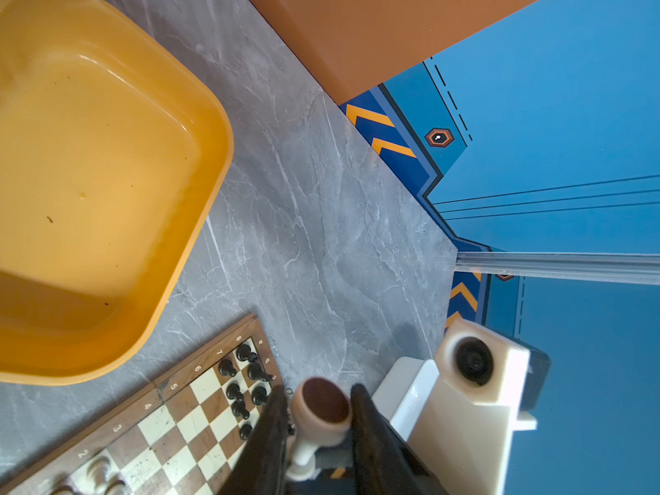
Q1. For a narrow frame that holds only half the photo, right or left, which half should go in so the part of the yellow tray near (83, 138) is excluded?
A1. Right.

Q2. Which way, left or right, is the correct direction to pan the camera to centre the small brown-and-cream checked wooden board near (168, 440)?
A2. Left.

